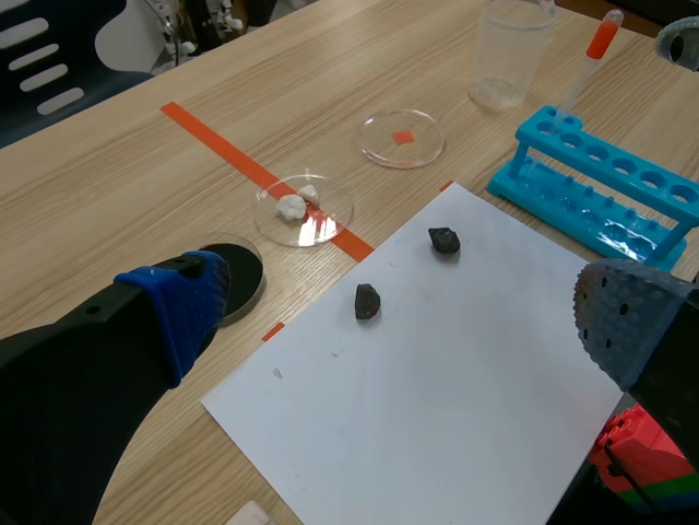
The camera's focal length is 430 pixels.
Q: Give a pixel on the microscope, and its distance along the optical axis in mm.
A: Not found.
Q: How far off is the white paper sheet at column 437, row 372 from whoever took this picture in mm? Leave out the unit.
A: 310
